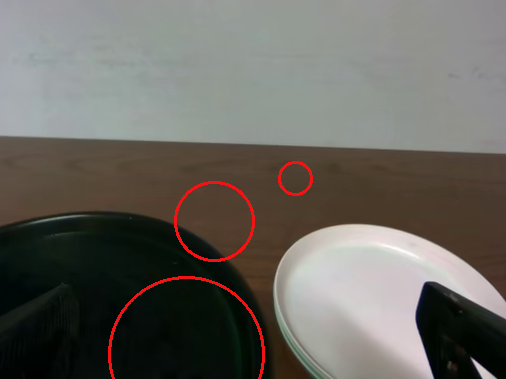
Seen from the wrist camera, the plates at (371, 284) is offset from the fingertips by 121 millimetres to the right.
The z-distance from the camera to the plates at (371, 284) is 320 millimetres.
